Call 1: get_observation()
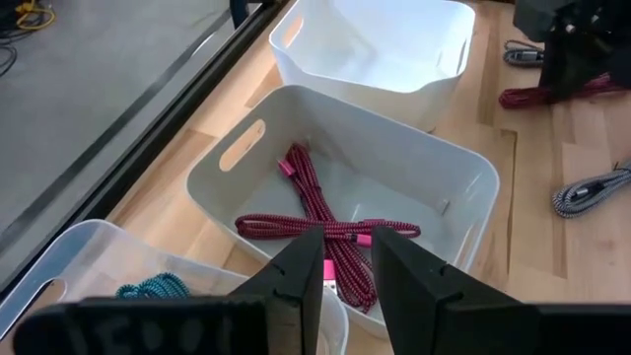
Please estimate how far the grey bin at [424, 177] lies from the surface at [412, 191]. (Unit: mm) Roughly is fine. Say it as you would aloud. Twenty-four millimetres.
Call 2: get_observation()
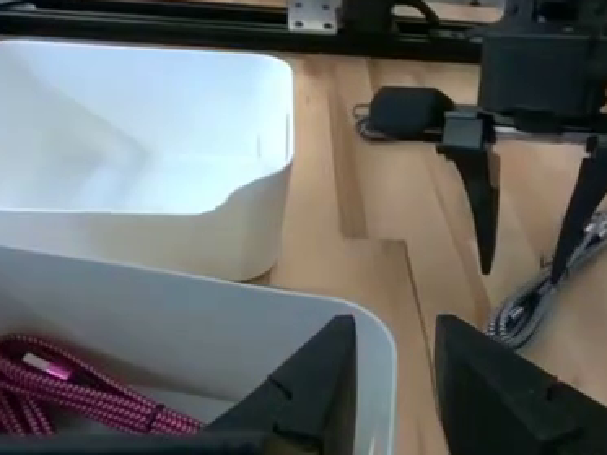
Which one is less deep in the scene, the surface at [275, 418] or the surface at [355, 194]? The surface at [275, 418].
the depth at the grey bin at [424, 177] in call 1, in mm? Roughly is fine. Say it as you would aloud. Two hundred seventy-eight millimetres.
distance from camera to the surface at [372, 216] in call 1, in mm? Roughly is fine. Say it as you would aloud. Two hundred ninety-six millimetres.
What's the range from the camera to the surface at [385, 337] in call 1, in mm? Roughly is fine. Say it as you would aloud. Two hundred thirty-nine millimetres.
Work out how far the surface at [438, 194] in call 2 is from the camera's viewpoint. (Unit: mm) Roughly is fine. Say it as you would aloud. Four hundred four millimetres.
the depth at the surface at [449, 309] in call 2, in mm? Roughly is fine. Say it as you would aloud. Three hundred sixteen millimetres.
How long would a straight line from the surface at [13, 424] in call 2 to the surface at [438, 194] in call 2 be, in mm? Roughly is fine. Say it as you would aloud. Three hundred six millimetres.
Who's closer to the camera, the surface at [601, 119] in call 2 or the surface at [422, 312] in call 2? The surface at [601, 119] in call 2.
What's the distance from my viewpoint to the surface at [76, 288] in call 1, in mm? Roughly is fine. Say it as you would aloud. Two hundred seventy-one millimetres.
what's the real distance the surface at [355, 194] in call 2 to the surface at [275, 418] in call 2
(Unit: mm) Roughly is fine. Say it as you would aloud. Three hundred forty-one millimetres.
